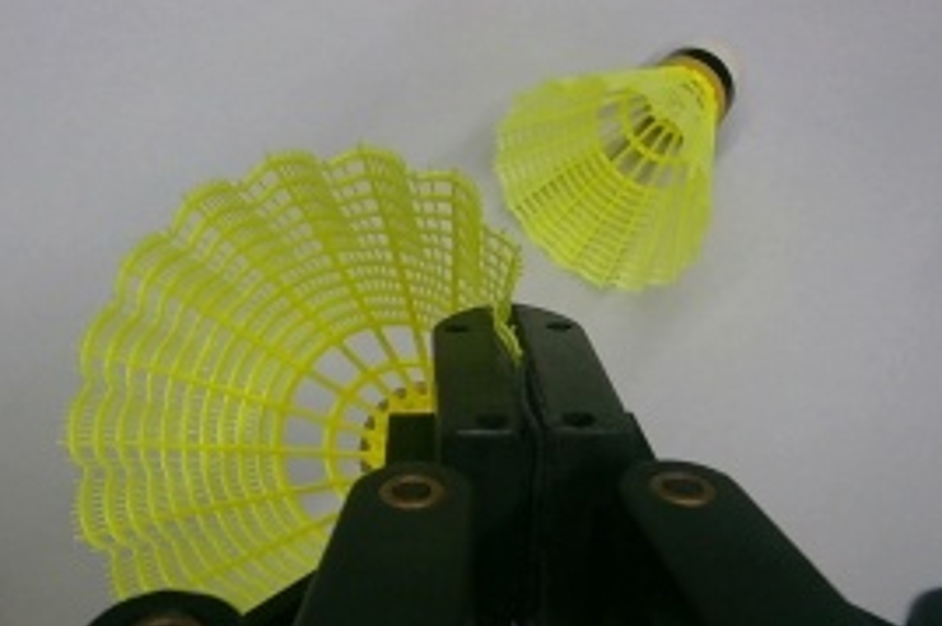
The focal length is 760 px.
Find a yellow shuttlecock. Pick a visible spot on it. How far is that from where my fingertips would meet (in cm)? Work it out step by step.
Where the fingertips would meet: pixel (481, 369), depth ≈ 10.8 cm
Yellow shuttlecock: pixel (611, 131), depth ≈ 23.5 cm
Ahead = object depth − fingertip depth = 23.5 − 10.8 = 12.7 cm
Right of the fingertips ≈ 4.6 cm
Down from the fingertips ≈ -7.9 cm
Distance = √(ahead² + right² + down²) = √(12.7² + 4.6² + (-7.9)²) = 15.6 cm
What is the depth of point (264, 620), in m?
0.072
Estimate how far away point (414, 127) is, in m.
0.238
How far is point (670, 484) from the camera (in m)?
0.081
